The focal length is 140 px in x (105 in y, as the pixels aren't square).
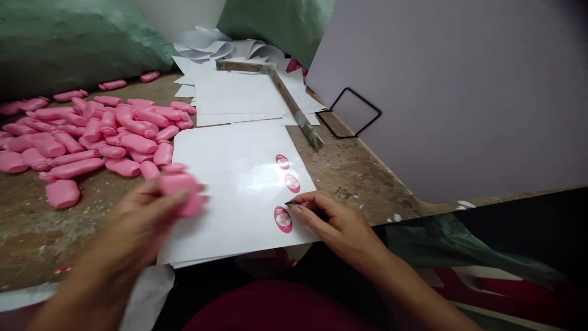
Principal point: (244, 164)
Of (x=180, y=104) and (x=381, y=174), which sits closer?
(x=381, y=174)

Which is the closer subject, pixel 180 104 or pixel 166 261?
pixel 166 261

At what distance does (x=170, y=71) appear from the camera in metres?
0.574

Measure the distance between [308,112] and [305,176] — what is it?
0.290 m

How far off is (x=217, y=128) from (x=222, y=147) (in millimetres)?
97

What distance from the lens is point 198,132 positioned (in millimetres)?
361

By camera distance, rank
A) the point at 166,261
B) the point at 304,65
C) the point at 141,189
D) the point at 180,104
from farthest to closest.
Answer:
the point at 304,65 → the point at 180,104 → the point at 166,261 → the point at 141,189

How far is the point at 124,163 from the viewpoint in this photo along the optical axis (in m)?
0.287

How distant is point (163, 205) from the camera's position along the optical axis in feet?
0.461

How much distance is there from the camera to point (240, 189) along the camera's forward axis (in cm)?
25.3

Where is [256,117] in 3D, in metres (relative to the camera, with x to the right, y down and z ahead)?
(0.033, -0.178, 0.406)

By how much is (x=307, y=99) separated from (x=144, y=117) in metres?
0.486

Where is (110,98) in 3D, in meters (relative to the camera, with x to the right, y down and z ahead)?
(-0.405, -0.267, 0.431)

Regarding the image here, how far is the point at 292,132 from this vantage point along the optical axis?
0.373 meters

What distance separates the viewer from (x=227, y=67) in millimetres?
552

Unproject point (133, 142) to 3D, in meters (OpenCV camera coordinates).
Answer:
(-0.230, -0.062, 0.296)

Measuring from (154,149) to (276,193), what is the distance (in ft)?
0.899

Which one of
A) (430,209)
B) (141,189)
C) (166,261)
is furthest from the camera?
(430,209)

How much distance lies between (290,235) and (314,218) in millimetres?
57

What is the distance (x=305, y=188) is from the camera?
260mm

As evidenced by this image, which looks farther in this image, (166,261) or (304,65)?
(304,65)

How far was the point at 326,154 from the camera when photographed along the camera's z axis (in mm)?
327

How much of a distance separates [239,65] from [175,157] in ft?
1.850
